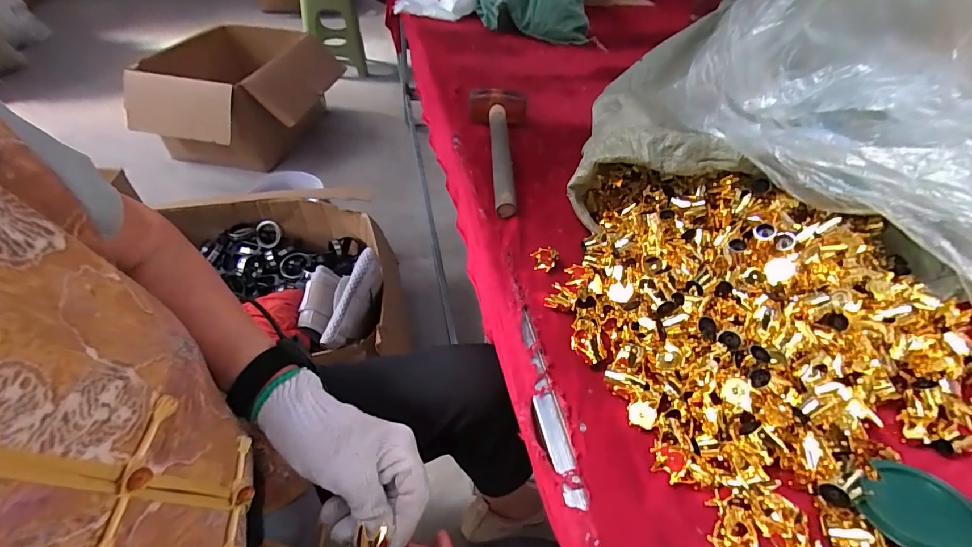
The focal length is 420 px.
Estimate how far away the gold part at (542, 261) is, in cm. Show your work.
Opposite edges: (529, 255), (559, 255)
Physical size ≈ 3.5 cm
Size in pixels = 559 − 529 = 30 px
Distance = focal length × physical size / size in pixels = 420 × 3.5 / 30 = 49.0 cm
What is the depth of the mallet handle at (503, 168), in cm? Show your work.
Opposite edges: (496, 104), (506, 218)
Physical size ≈ 17.5 cm
Size in pixels = √((506 − 496)² + (218 − 104)²) = 114 px
Distance = focal length × physical size / size in pixels = 420 × 17.5 / 114 = 64.5 cm
